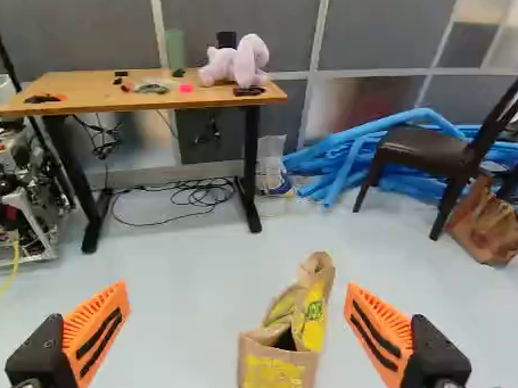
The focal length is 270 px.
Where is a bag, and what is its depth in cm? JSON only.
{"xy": [484, 224], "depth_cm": 132.9}
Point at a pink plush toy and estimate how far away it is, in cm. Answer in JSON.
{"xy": [239, 65], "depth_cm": 102.4}
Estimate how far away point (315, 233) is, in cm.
150.1
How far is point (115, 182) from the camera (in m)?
1.80
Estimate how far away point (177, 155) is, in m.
1.78
